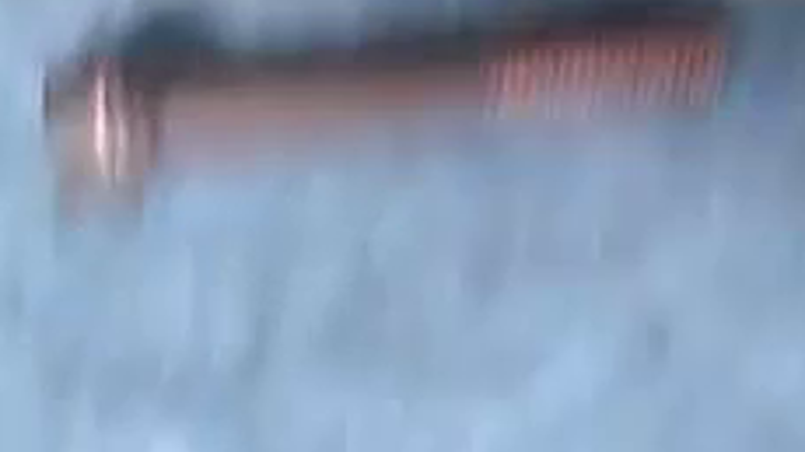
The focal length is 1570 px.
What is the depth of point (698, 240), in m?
0.186
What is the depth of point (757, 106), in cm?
18.2
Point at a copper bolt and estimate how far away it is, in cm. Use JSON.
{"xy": [117, 113], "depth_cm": 16.8}
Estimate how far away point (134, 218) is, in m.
0.188
